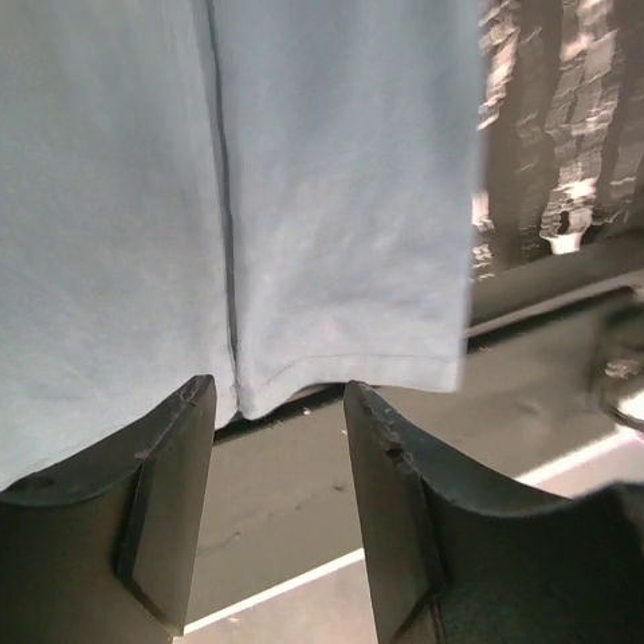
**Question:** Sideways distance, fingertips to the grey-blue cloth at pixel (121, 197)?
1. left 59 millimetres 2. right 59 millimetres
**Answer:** 1

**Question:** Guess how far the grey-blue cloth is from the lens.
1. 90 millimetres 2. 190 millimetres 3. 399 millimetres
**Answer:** 2

